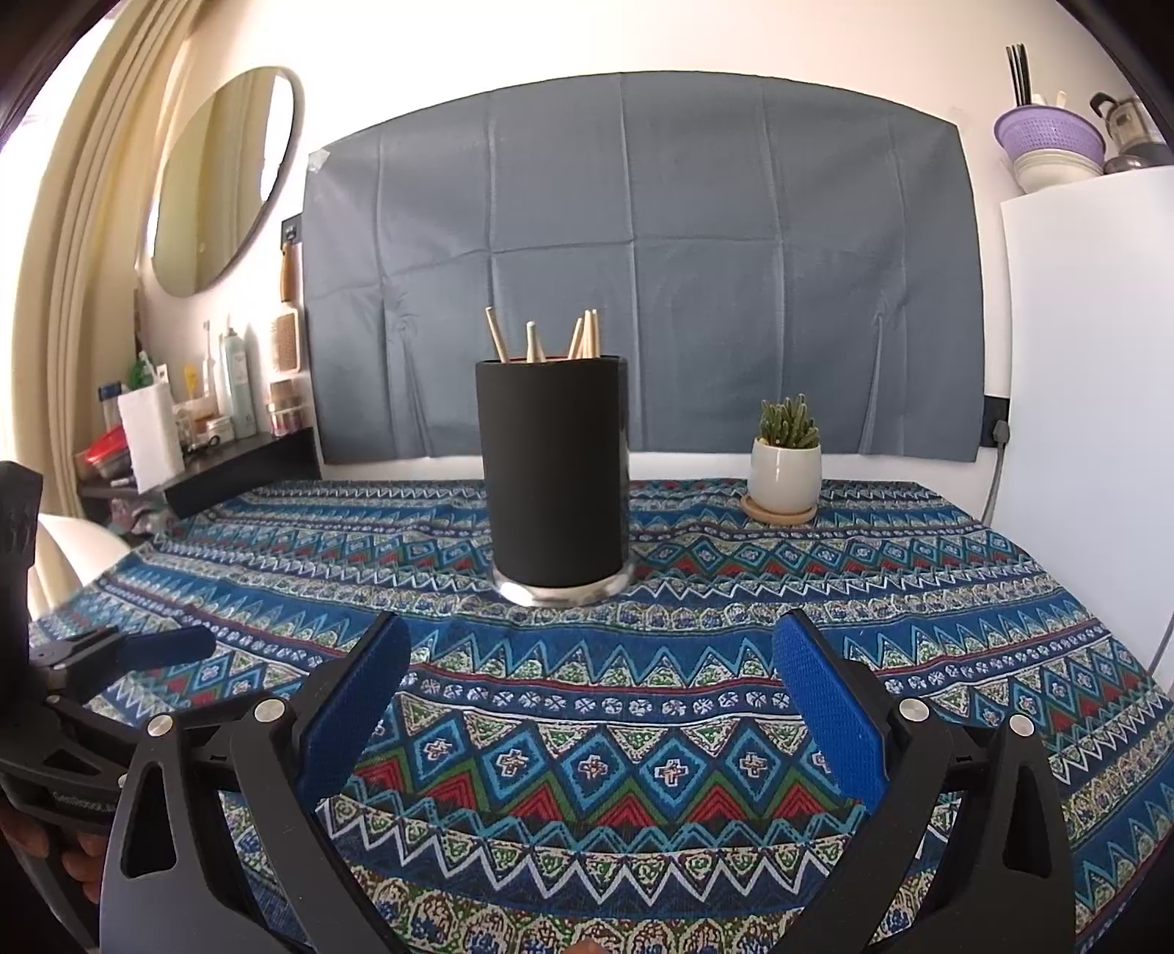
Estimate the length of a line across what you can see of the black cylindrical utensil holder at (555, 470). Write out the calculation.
Actual span ≈ 9.8 cm
Edges: (485, 484), (628, 478)
Span in the image = sqrt((628 - 485)^2 + (484 - 478)^2) = 143 px
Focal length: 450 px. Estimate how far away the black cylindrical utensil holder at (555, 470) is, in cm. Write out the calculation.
Depth = focal length * actual span / span in the image = 450 * 9.8 / 143 = 30.8 cm
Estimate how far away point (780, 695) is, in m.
0.204
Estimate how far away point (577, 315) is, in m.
0.598
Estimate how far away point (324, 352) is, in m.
0.676
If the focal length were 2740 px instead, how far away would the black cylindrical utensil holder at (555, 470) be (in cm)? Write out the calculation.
Depth = focal length * actual span / span in the image = 2740 * 9.8 / 143 = 187.8 cm
